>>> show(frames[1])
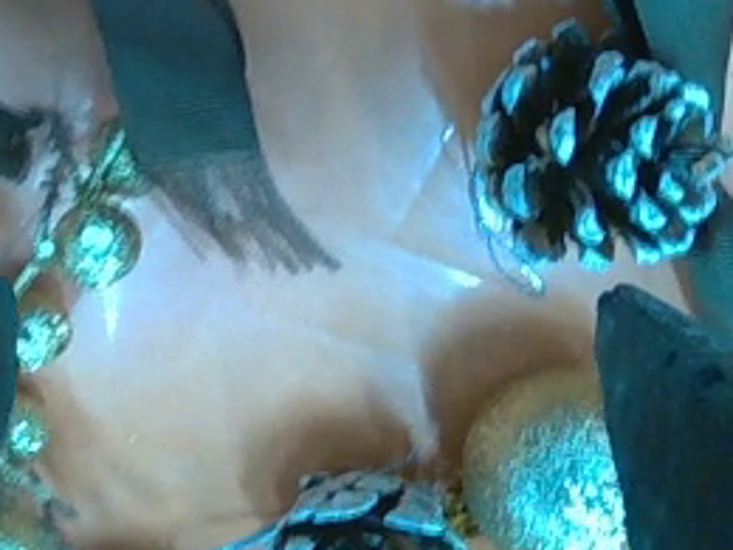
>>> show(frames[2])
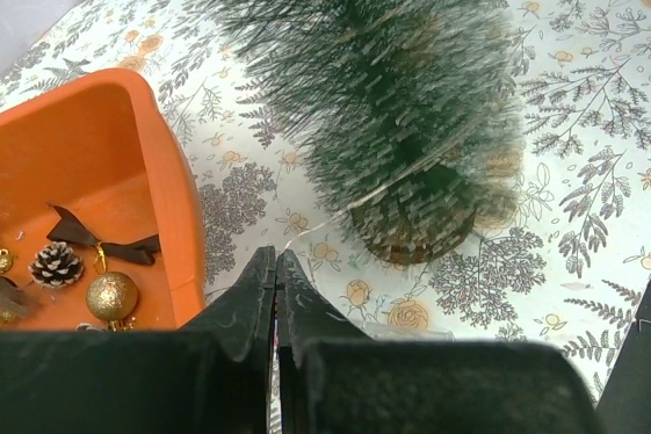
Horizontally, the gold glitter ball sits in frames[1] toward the right.
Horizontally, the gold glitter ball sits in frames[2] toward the left.
